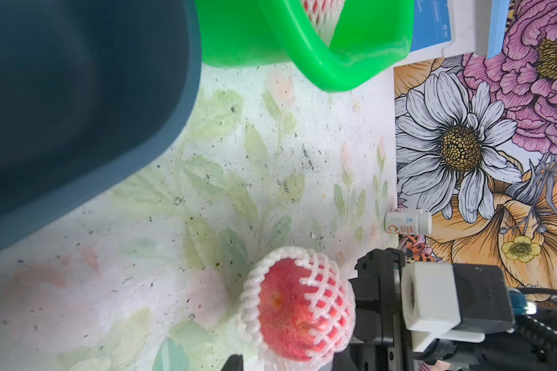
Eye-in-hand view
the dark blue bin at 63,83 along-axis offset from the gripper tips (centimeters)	6.0
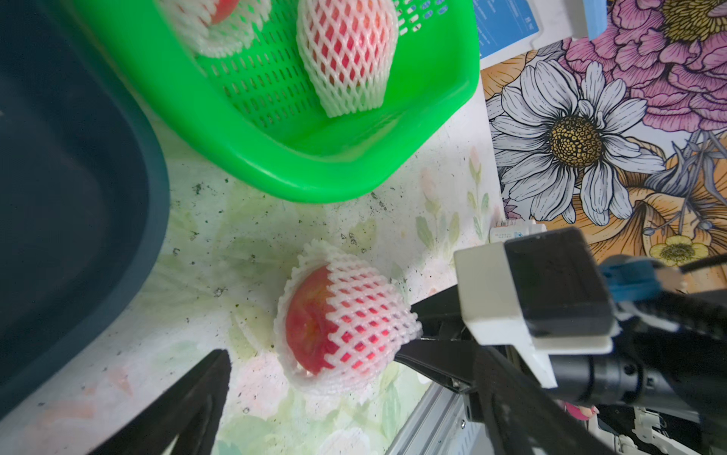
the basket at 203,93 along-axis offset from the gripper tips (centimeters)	1.0
